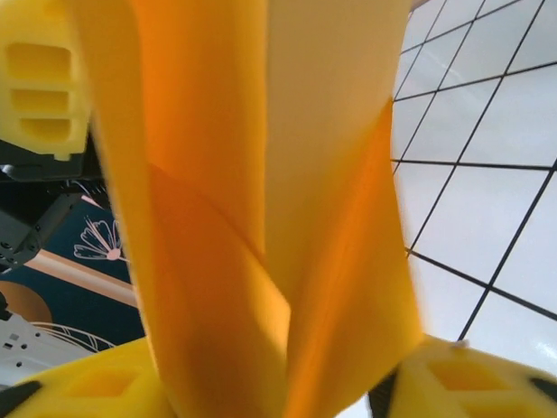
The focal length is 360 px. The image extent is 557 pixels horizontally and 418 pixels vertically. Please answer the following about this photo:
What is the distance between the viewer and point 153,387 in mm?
63

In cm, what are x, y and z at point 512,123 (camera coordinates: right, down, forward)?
(21.0, -7.7, 32.0)

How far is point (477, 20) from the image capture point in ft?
1.461

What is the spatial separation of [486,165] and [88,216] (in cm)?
66.4

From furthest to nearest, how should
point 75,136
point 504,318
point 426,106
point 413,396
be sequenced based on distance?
point 426,106 → point 504,318 → point 75,136 → point 413,396

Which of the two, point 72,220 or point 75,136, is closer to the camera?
point 75,136

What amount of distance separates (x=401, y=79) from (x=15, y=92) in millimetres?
572

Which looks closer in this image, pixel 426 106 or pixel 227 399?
pixel 227 399

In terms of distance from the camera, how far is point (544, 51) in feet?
1.063

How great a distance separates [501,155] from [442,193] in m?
0.063

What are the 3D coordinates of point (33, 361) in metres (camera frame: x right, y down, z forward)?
(-0.267, 0.166, 0.380)

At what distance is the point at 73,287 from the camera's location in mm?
678

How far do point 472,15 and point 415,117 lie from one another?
0.478ft

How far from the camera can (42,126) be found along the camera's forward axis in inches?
3.40

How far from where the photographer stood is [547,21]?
33.8 centimetres

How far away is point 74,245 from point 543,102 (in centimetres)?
73.5

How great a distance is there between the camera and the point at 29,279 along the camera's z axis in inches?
24.76

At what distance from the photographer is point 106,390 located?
0.069 metres

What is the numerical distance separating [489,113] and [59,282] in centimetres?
73.1

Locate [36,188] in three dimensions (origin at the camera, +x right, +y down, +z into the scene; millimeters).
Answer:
(-145, -12, 210)

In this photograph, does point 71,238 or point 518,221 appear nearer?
point 518,221

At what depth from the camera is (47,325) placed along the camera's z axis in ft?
2.048

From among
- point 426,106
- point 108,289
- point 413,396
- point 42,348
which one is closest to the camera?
point 413,396
